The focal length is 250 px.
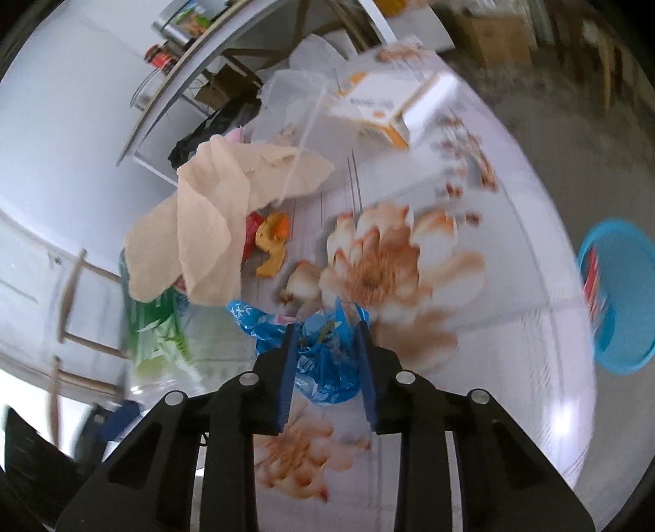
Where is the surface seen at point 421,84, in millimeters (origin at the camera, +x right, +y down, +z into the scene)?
(71, -137, 138)

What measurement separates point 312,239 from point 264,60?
6.064 ft

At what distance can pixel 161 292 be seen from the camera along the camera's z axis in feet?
0.555

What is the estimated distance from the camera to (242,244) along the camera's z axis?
17.4 centimetres

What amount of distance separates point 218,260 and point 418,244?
132mm

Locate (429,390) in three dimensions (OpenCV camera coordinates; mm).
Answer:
(33, 38, 69)

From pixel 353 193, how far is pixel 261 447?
203 millimetres

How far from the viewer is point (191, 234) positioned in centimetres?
17.3

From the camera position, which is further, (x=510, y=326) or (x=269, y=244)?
(x=269, y=244)

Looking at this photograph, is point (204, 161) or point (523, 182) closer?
point (523, 182)

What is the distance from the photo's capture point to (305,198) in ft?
0.720

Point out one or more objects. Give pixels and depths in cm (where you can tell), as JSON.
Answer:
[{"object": "tablecloth", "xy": [512, 327], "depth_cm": 9.3}, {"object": "blue crumpled wrapper", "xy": [324, 360], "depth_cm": 10.9}, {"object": "blue basin", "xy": [626, 327]}]

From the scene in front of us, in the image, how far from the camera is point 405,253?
0.141m

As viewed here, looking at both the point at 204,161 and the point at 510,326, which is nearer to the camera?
the point at 510,326

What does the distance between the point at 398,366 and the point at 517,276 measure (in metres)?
0.080

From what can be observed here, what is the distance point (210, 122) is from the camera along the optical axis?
95.8 centimetres

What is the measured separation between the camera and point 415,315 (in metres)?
0.124

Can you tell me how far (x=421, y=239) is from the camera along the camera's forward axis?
0.138m
